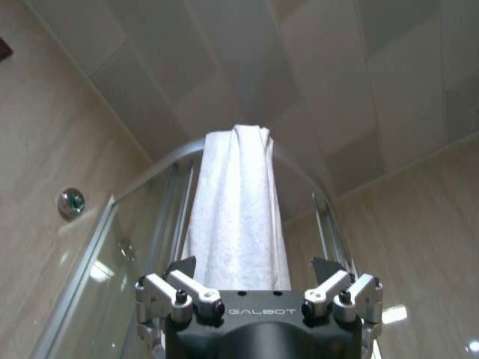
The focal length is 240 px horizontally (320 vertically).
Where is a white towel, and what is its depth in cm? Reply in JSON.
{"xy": [235, 241], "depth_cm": 56.1}
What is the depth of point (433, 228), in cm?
111.5
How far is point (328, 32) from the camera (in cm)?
101.9
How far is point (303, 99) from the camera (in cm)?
117.9
